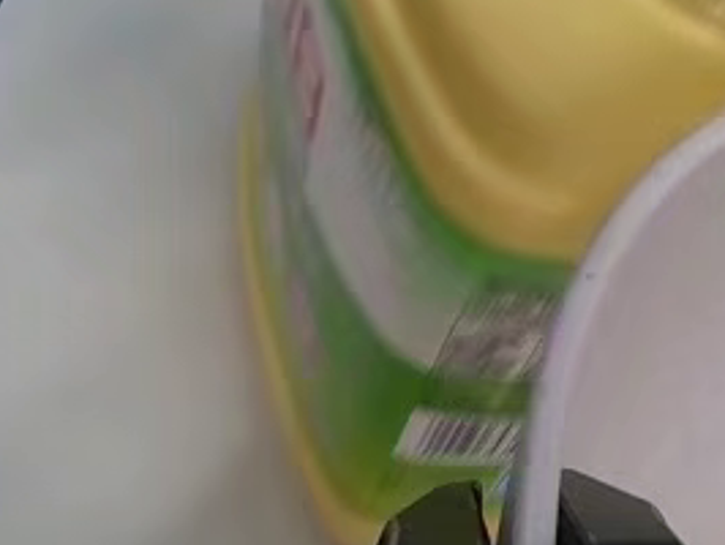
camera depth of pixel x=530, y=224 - 12.9 centimetres
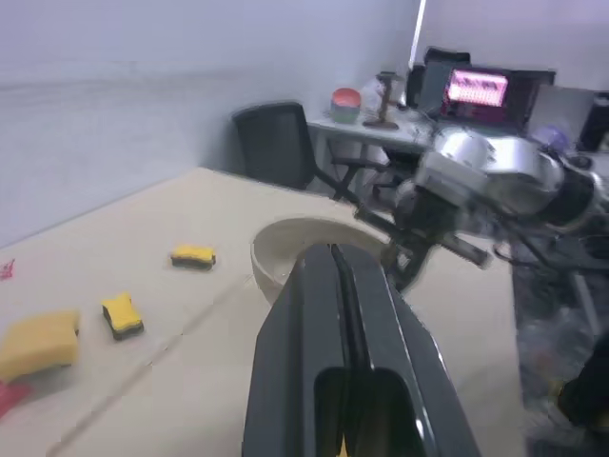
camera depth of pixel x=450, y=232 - 32.2 centimetres
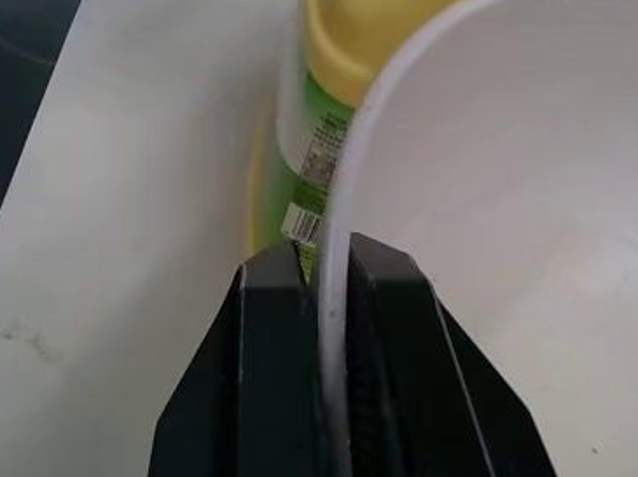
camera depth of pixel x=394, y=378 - 6.7 centimetres
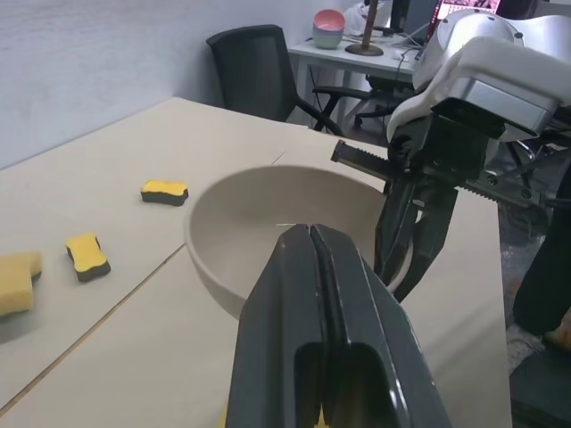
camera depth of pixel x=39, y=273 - 37.7 centimetres
